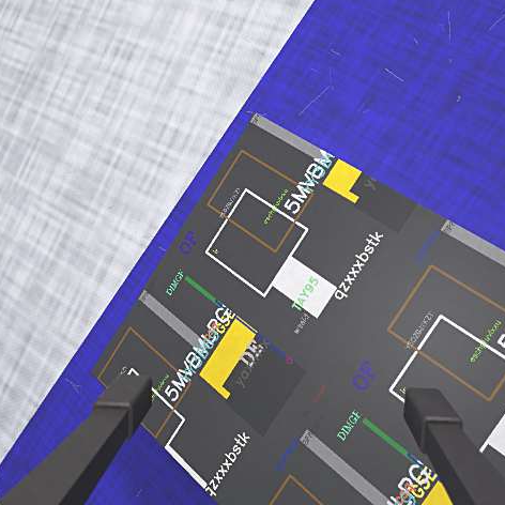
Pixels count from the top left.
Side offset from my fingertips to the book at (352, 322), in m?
0.026 meters to the right
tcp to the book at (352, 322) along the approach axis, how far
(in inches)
2.2 inches
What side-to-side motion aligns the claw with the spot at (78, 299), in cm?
11.5 centimeters to the left
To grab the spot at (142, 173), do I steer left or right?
Left
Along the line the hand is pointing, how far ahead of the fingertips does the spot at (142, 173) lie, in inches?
5.9 inches
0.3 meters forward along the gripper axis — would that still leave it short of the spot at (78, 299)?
Nope
